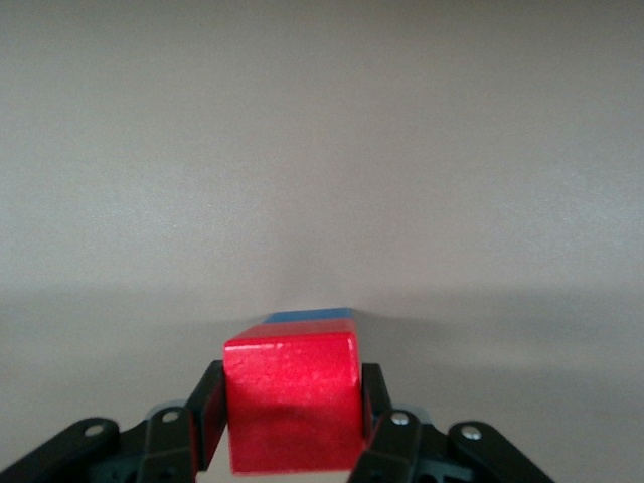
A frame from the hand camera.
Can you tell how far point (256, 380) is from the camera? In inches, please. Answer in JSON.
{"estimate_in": 5.7}
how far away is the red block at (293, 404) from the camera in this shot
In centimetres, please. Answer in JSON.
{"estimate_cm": 14.3}
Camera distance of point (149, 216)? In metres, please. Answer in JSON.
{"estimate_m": 0.246}
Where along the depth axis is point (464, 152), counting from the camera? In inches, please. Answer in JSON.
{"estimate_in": 9.3}
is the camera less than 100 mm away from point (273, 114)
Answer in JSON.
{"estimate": false}
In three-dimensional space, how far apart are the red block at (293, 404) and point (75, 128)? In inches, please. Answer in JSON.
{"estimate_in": 8.9}
